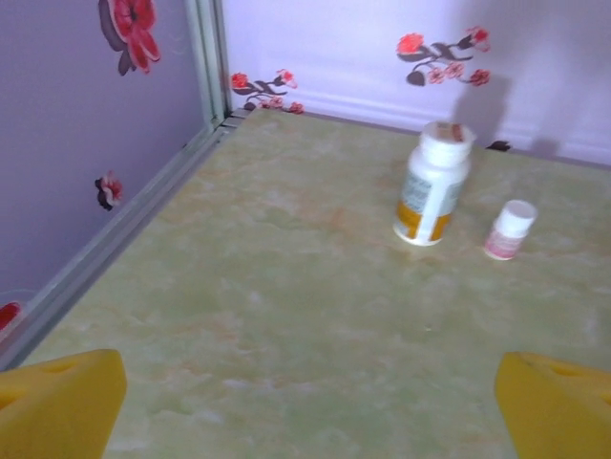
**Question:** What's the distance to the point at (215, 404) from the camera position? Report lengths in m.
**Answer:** ~0.245 m

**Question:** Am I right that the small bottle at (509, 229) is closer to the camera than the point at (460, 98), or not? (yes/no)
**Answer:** yes

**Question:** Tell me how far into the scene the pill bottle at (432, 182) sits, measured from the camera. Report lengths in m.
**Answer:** ~0.304 m

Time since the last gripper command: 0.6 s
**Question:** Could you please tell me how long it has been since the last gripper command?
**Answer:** It has been 0.6 s since the last gripper command.

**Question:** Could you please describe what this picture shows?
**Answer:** Two white bottles of different sizes stand on a greenish marbled surface, with floral-patterned walls behind and to the left and two yellow gripper fingers at the bottom edges.

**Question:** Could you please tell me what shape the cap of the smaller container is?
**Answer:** The cap is round, like a short cylinder.

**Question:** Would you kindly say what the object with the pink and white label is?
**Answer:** A small white bottle

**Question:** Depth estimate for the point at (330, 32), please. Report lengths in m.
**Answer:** ~0.473 m

